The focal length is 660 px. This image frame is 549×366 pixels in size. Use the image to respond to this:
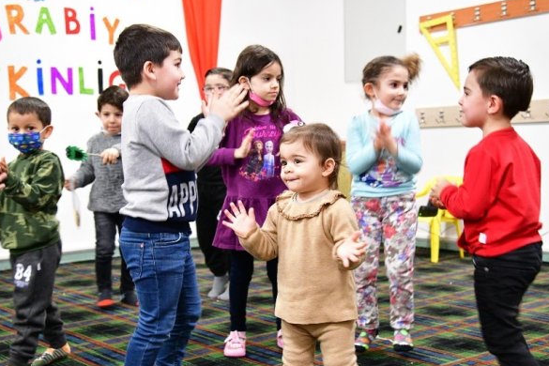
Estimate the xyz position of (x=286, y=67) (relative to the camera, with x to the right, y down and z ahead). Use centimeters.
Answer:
(12, -119, 681)

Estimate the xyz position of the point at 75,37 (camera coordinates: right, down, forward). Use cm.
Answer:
(-160, -117, 527)

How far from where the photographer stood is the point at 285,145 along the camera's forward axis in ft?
6.49

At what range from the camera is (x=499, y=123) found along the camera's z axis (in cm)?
201

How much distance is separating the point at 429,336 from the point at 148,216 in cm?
168

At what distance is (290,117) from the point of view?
284 centimetres

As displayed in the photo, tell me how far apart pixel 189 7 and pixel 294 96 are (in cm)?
150

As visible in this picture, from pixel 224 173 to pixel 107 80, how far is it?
2.97 meters

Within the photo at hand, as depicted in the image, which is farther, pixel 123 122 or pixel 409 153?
pixel 409 153

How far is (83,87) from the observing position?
17.5ft

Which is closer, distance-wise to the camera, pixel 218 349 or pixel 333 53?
pixel 218 349

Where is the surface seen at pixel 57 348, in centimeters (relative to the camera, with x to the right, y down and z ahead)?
(-91, 70, 278)

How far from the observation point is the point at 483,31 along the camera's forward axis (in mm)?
5307

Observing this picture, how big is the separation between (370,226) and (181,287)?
1.05 m

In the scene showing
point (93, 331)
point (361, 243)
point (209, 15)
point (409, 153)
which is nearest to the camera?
point (361, 243)

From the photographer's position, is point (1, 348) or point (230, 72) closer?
point (1, 348)

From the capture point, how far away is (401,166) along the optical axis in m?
2.75

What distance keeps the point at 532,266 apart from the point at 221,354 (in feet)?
4.68

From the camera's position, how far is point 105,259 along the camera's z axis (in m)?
3.80

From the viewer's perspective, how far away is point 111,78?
5.48 m

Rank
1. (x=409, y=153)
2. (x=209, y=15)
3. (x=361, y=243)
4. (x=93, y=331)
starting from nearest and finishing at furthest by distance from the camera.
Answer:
(x=361, y=243) < (x=409, y=153) < (x=93, y=331) < (x=209, y=15)

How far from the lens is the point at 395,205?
280cm

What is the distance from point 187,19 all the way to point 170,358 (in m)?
4.33
